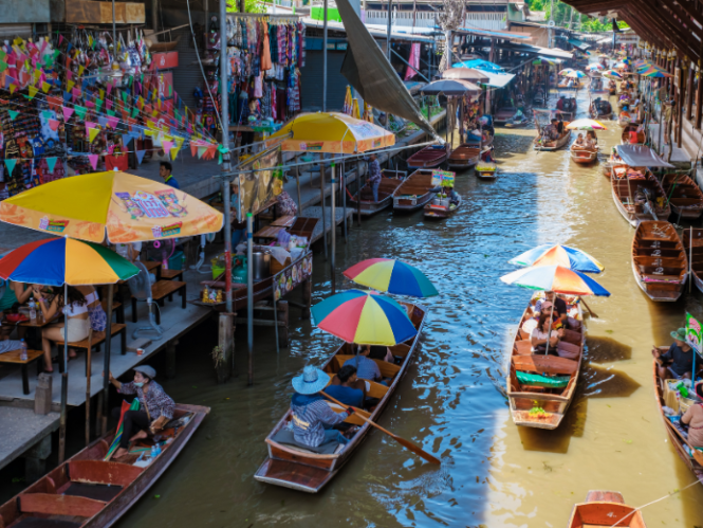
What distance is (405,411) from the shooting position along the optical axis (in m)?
11.0

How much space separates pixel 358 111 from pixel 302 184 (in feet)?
9.00

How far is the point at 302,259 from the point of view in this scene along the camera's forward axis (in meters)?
13.6

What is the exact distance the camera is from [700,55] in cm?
2387

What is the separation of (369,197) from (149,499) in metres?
15.7

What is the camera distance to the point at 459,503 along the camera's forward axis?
875cm

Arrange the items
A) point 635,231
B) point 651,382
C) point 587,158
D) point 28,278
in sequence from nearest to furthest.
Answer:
1. point 28,278
2. point 651,382
3. point 635,231
4. point 587,158

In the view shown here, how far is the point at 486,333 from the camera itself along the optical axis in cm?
1387

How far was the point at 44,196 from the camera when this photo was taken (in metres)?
8.39

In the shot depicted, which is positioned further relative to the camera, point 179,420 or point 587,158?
point 587,158

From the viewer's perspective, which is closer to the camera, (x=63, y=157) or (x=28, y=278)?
(x=28, y=278)

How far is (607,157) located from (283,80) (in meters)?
16.8

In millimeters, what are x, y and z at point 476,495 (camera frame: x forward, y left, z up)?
(8913, -1547, -2872)

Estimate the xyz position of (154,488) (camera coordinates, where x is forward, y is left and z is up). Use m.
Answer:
(8.68, 2.39, -2.72)

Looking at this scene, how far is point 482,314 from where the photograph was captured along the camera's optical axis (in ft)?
48.5

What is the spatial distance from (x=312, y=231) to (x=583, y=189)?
14077mm

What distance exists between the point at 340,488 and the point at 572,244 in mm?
12847

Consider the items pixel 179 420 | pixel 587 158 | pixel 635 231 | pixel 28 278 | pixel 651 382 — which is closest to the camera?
pixel 28 278

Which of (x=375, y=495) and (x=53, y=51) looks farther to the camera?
(x=53, y=51)

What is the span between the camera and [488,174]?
2773cm

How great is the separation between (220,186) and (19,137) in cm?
484

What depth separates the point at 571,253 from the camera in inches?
494

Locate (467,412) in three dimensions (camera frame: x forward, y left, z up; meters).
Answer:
(10.99, -1.78, -2.27)
